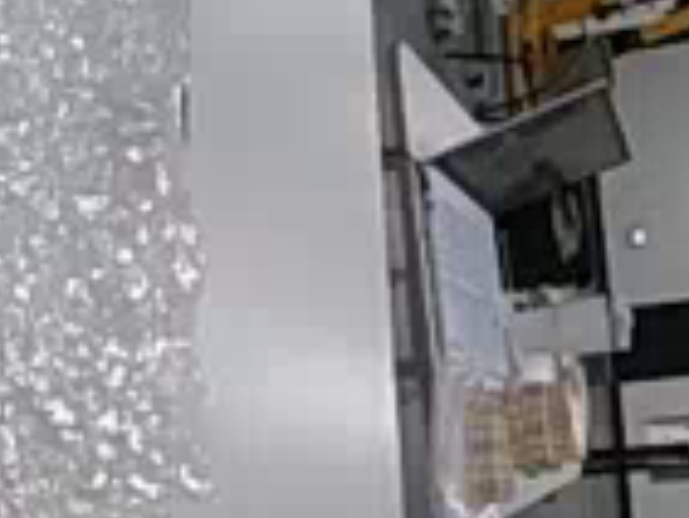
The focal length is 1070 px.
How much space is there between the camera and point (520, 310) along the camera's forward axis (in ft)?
5.641

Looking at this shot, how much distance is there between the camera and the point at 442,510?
3.816 feet

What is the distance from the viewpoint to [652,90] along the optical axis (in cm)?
1107.1

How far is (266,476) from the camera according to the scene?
0.491 metres

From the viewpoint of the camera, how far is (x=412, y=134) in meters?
1.282

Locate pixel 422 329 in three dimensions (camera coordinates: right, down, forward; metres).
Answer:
(0.093, 0.083, 1.221)

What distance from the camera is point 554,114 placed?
50.62 inches

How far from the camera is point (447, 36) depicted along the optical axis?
15.582ft

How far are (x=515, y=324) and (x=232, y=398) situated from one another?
1.245 metres

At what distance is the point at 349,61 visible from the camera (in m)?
0.701

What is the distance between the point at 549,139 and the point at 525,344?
16.88 inches

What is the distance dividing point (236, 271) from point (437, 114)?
94.1cm

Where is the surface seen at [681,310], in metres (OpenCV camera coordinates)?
(3.495, 0.527, 10.663)

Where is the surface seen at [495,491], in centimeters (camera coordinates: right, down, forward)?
(18.4, 28.0, 125.2)

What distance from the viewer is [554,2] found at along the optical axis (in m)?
6.784

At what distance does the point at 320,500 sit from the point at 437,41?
14.275ft
